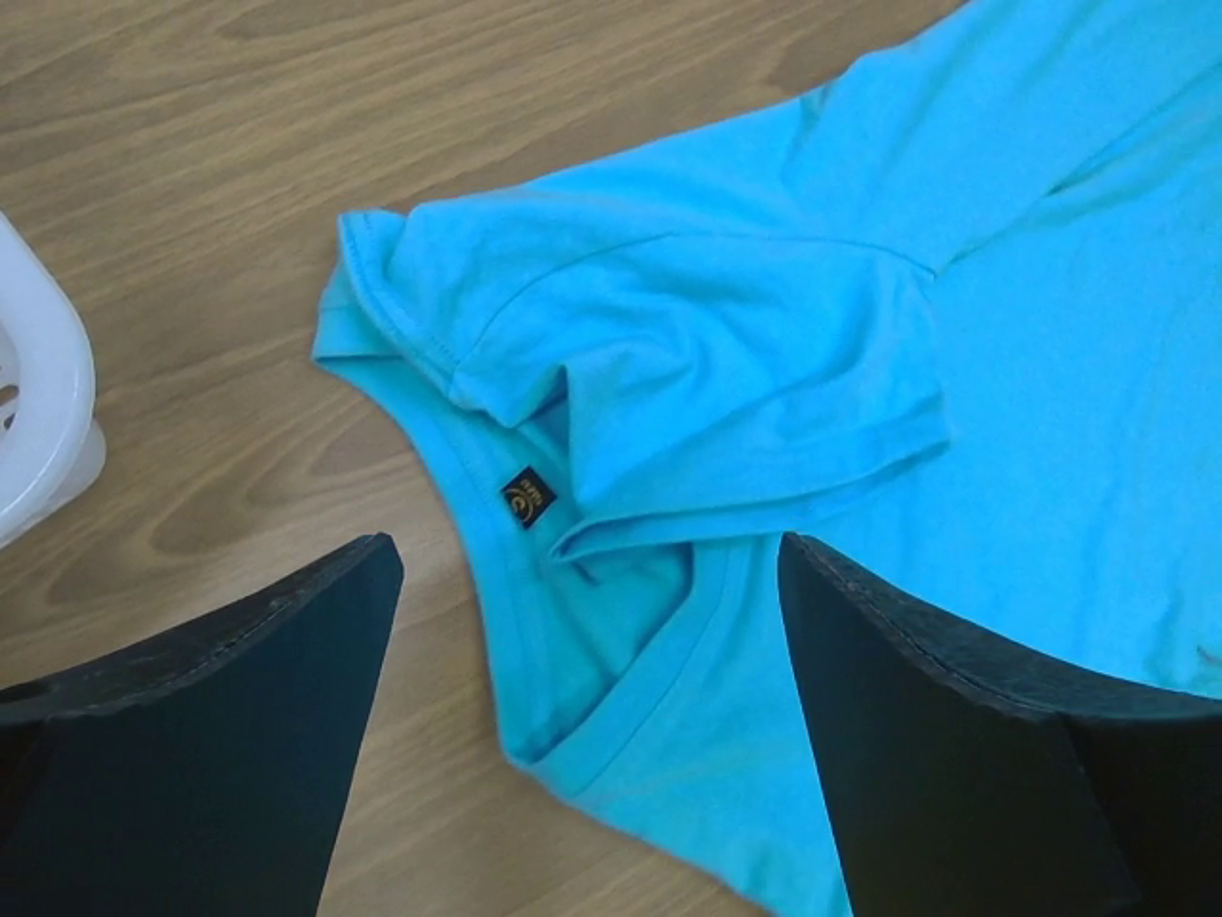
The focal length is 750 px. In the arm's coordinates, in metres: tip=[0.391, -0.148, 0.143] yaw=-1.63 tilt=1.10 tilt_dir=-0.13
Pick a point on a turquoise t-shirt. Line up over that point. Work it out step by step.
Turquoise t-shirt: at (892, 314)
Where the gripper would land: (552, 585)
Gap right in the image: about 0.138 m
Gap up in the image: about 0.110 m
Image right, in the arm's axes = (cos(yaw), sin(yaw)) = (cos(-1.63), sin(-1.63)) = (-0.059, -0.998)
Image up, in the arm's axes = (-sin(yaw), cos(yaw)) = (0.998, -0.059)
Move = gap right * image right + gap up * image up = 0.138 * (-0.059, -0.998) + 0.110 * (0.998, -0.059) = (0.102, -0.144) m
New position = tip + move = (0.391, -0.148) + (0.102, -0.144) = (0.493, -0.292) m
Distance to move = sqrt(0.102^2 + (-0.144)^2) = 0.176 m
Lined up before moving (within 0.02 m)? 0.176 >= 0.02, so no
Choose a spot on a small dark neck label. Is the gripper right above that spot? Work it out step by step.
Small dark neck label: at (527, 497)
Where the gripper would land: (552, 585)
Gap right in the image: about -0.010 m
Gap up in the image: about 0.031 m
Image right, in the arm's axes = (cos(yaw), sin(yaw)) = (cos(-1.63), sin(-1.63)) = (-0.059, -0.998)
Image up, in the arm's axes = (-sin(yaw), cos(yaw)) = (0.998, -0.059)
Move = gap right * image right + gap up * image up = -0.010 * (-0.059, -0.998) + 0.031 * (0.998, -0.059) = (0.032, 0.008) m
New position = tip + move = (0.391, -0.148) + (0.032, 0.008) = (0.423, -0.140) m
Distance to move = sqrt(0.032^2 + 0.008^2) = 0.033 m
Lined up (within 0.02 m)? 0.033 >= 0.02, so no
